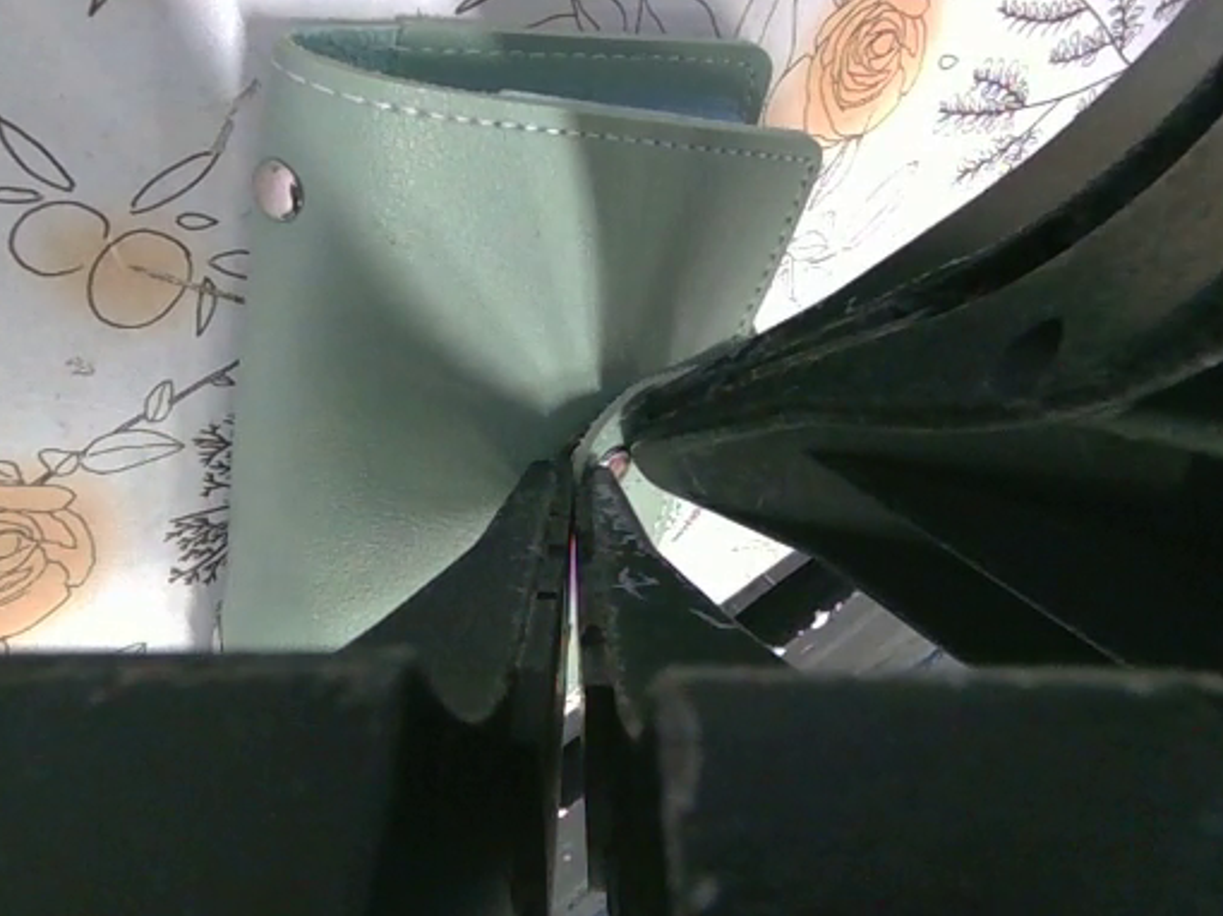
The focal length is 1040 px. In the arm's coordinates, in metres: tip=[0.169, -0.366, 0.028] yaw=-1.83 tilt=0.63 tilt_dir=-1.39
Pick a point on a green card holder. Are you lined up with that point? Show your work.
Green card holder: pixel (531, 200)
Going straight down, the gripper lands at: (501, 414)
Offset right in the image ~ -0.005 m (measured in the arm's xy plane; from this camera angle, the point appears right of the landing spot)
Offset up in the image ~ 0.046 m
Image right, in the arm's axes = (cos(yaw), sin(yaw)) = (cos(-1.83), sin(-1.83)) = (-0.256, -0.967)
Image up, in the arm's axes = (-sin(yaw), cos(yaw)) = (0.967, -0.256)
Move = offset right * image right + offset up * image up = -0.005 * (-0.256, -0.967) + 0.046 * (0.967, -0.256) = (0.046, -0.007) m
New position = tip + move = (0.169, -0.366) + (0.046, -0.007) = (0.215, -0.373) m
Length of the move = sqrt(0.046**2 + (-0.007)**2) = 0.047 m
Lined up (within 0.02 m)? 0.047 >= 0.02, so no
